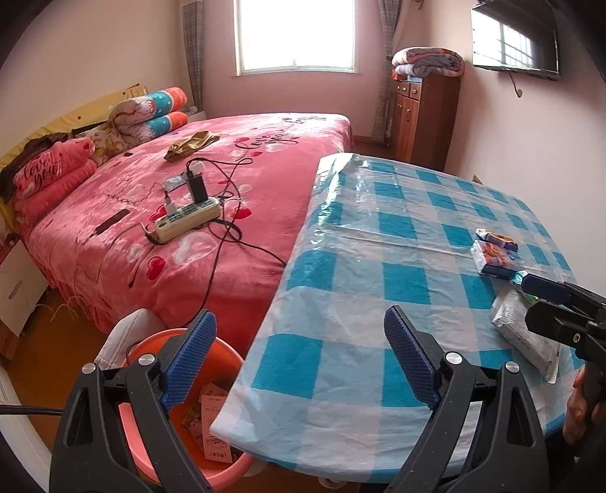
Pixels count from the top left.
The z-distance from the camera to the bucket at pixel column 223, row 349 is 273 millimeters.
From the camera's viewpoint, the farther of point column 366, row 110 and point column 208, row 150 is point column 366, row 110.
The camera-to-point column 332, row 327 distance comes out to 205 millimeters.
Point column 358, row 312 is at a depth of 218 millimeters.
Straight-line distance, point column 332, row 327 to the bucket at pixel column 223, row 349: 158 millimeters.
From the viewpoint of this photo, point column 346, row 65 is 2032 millimeters away.
